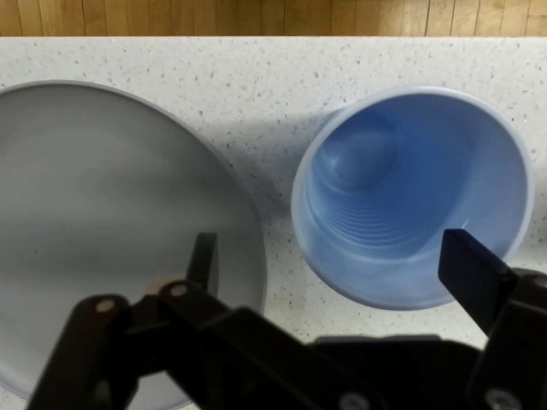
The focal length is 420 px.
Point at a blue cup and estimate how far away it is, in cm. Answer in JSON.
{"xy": [415, 167], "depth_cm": 25.9}
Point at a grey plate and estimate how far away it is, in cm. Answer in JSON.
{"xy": [68, 194], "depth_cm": 29.9}
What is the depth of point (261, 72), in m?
0.269
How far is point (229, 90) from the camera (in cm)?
27.3
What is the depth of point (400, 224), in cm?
24.2
